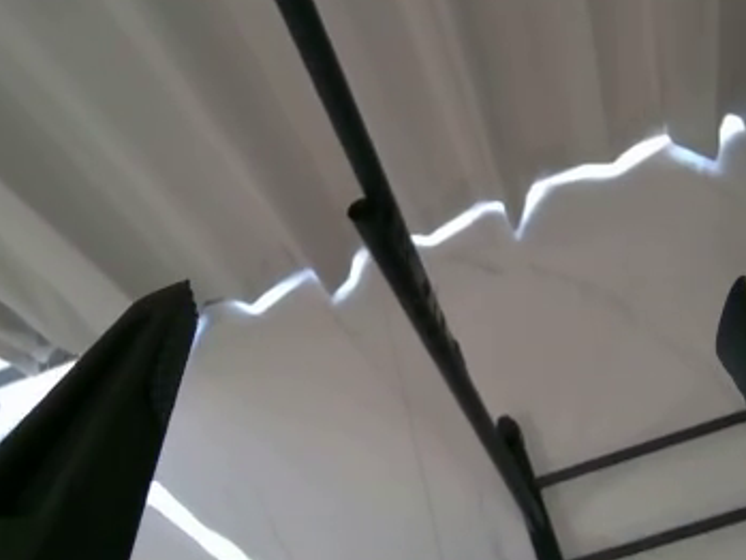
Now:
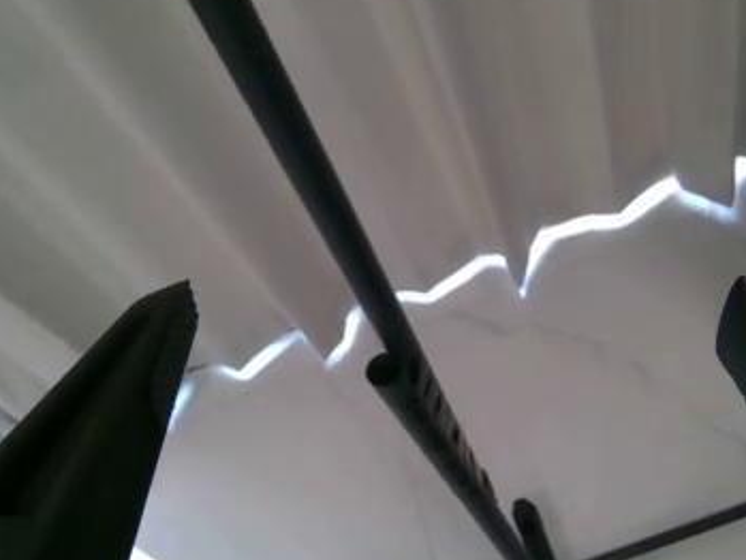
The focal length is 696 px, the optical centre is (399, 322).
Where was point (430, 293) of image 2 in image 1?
[432, 237]
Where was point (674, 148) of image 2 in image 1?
[665, 107]
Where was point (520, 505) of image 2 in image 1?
[504, 420]
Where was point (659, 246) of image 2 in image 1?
[649, 196]
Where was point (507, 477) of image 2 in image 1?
[496, 403]
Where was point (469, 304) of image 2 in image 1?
[468, 247]
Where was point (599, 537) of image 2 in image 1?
[575, 450]
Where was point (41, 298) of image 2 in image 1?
[73, 219]
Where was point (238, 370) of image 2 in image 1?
[250, 305]
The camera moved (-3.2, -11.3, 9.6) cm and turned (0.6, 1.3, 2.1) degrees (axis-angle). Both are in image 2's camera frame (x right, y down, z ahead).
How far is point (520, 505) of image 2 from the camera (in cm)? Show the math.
Same point in image 1: (504, 420)
Lens distortion: small
Corrected for the turn = (504, 420) rotated by (-0.6, -1.3, -2.1) degrees = (492, 423)
Disparity in y = 423 - 505 = -82 px
Pixels from centre = 423 - 322 = 101 px
Depth = (focal length * move down - pixels from centre * move ahead) / disparity = (696 * (-11.3) - 101 * 9.6) / (-82) = (-7864.8 - 969.6) / (-82) = -8834.4 / (-82) = 107.7 cm
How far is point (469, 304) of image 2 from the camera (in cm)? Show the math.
Same point in image 1: (468, 247)
Lens distortion: small
Corrected for the turn = (468, 247) rotated by (-0.6, -1.3, -2.1) degrees = (449, 252)
Disparity in y = 252 - 304 = -52 px
Pixels from centre = 252 - 322 = -70 px
Depth = (focal length * move down - pixels from centre * move ahead) / disparity = (696 * (-11.3) - (-70) * 9.6) / (-52) = (-7864.8 - (-672)) / (-52) = -7192.8 / (-52) = 138.3 cm
